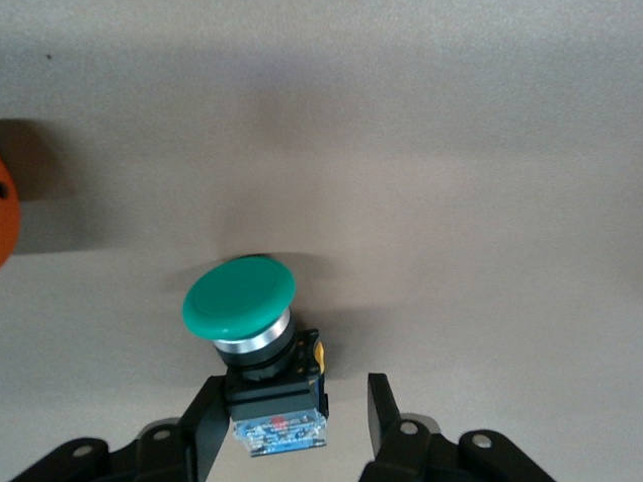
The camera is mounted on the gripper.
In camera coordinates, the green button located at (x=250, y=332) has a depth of 0.12 m.
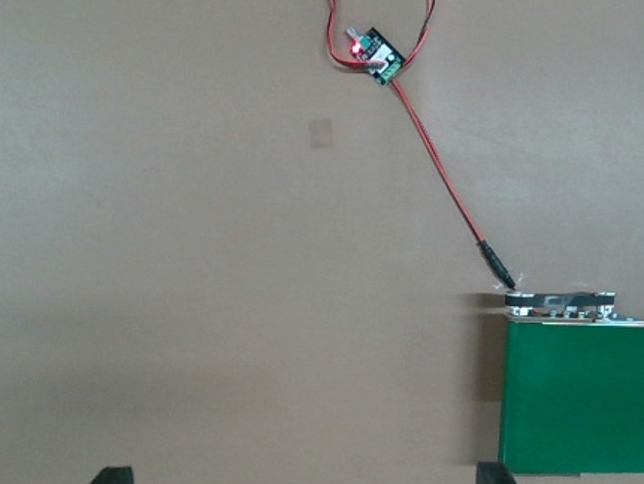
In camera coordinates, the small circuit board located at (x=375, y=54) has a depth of 0.59 m.
